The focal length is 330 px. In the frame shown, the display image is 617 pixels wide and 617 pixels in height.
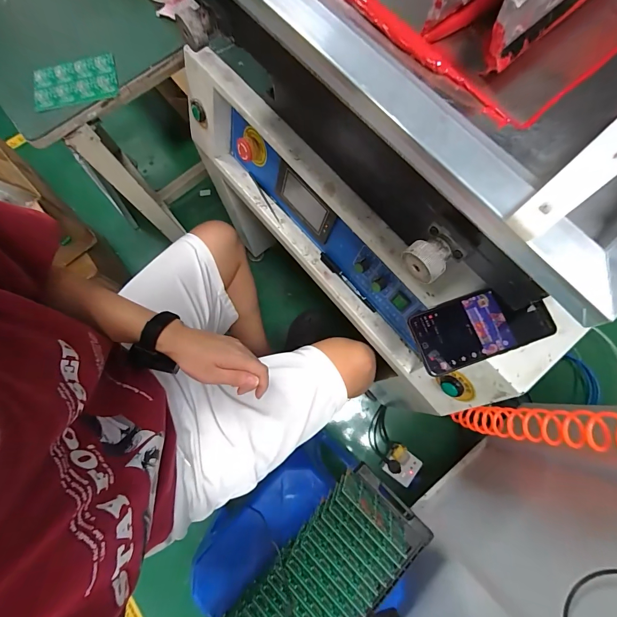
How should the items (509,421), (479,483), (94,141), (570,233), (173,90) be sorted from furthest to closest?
(173,90) → (479,483) → (509,421) → (94,141) → (570,233)

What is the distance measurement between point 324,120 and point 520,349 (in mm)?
432

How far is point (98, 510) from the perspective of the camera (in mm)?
251

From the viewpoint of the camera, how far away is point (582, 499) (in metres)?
0.609

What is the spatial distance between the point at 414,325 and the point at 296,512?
1.338 ft

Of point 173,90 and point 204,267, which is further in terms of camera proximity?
point 173,90

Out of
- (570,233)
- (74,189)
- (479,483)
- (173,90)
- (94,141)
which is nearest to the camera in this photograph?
(570,233)

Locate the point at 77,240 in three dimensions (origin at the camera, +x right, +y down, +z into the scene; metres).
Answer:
(-0.633, -0.185, 0.903)

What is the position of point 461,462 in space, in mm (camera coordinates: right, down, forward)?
(440, 442, 945)

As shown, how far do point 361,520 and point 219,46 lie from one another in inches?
30.42

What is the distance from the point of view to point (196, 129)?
2.060 ft

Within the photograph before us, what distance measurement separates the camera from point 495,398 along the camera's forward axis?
42.0 centimetres

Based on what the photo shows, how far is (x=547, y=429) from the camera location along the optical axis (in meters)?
0.669

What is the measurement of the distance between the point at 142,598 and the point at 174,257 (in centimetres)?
96.5

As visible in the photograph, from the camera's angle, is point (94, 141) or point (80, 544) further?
point (94, 141)

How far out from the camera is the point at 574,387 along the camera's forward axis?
110.0 centimetres

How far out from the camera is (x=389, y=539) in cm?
50.0

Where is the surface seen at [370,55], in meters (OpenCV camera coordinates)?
(0.043, -0.176, 0.230)

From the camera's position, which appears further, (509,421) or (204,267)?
(509,421)

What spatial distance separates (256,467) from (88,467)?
30.5cm

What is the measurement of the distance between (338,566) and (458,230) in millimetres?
501

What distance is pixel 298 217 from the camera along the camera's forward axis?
1.930 feet

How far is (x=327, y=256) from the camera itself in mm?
583
